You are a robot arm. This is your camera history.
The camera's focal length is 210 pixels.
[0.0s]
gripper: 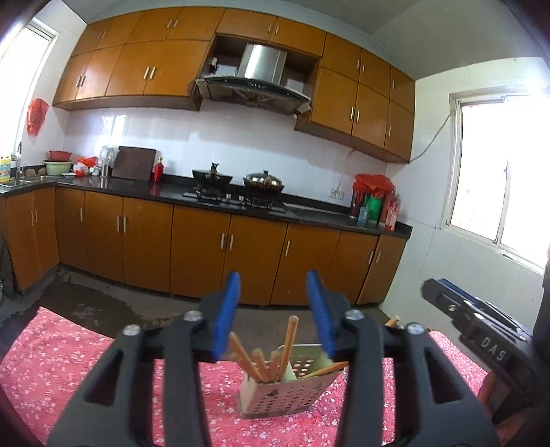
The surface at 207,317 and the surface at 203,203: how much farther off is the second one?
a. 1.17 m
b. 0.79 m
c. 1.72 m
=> a. 1.17 m
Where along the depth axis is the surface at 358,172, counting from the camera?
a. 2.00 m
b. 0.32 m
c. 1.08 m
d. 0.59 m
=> a. 2.00 m
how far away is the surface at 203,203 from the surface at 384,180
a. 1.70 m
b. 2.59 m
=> a. 1.70 m
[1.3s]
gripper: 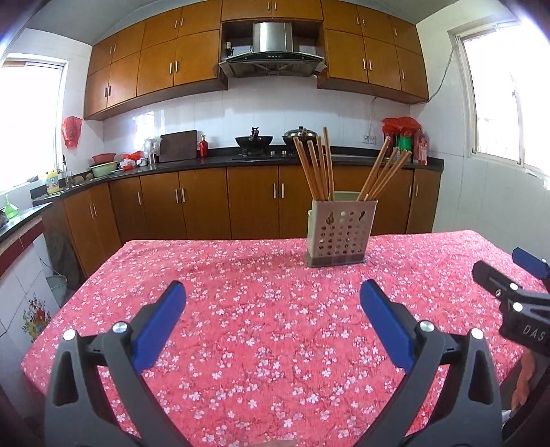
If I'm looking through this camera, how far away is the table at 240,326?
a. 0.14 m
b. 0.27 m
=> b. 0.27 m
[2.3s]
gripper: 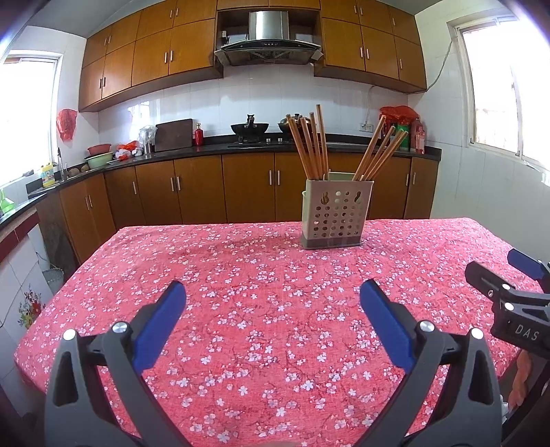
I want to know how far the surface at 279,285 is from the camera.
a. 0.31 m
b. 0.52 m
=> a. 0.31 m
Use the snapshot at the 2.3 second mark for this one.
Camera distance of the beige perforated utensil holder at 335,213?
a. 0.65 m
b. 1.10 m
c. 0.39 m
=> c. 0.39 m
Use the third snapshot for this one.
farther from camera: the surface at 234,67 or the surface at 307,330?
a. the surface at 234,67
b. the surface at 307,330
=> a. the surface at 234,67
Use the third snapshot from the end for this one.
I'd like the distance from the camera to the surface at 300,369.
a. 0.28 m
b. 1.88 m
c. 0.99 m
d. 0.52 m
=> a. 0.28 m
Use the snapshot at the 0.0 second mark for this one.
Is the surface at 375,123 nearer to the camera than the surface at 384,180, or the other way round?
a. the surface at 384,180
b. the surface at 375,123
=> b. the surface at 375,123
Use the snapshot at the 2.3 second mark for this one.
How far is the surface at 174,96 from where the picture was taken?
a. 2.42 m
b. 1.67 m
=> b. 1.67 m
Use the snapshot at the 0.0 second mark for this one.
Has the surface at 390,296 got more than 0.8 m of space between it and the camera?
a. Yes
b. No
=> a. Yes
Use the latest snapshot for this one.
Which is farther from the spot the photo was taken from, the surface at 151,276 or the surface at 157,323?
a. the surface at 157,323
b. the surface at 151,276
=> b. the surface at 151,276
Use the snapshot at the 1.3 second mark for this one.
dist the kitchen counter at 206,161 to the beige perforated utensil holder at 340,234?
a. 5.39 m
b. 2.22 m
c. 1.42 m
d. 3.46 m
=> c. 1.42 m
